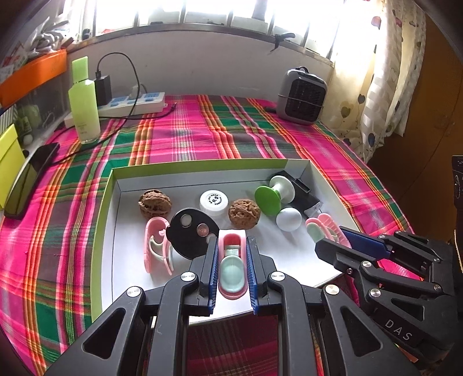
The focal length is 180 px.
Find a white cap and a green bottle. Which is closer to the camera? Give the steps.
White cap: pixel (213, 201), depth ≈ 16.6 cm
Green bottle: pixel (90, 132), depth ≈ 22.0 cm
Comparison: 16.6 < 22.0
Closer: white cap
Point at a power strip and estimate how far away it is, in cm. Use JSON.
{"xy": [150, 102], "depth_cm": 30.2}
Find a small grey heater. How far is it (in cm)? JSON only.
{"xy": [303, 93], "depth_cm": 33.4}
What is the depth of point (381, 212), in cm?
23.2
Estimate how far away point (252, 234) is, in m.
0.171
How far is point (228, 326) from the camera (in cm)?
11.2
